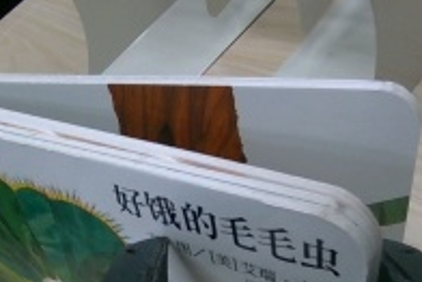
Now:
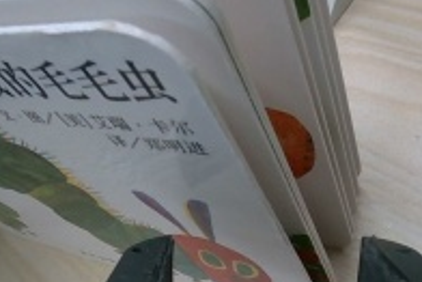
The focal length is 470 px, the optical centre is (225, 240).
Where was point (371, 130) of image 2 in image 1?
hidden
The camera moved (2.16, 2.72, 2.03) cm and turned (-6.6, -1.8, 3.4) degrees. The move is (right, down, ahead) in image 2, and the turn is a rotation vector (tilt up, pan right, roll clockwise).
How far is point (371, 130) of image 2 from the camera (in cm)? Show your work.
In image 1: hidden, so can't triangulate
Estimated depth ≈ 18.4 cm
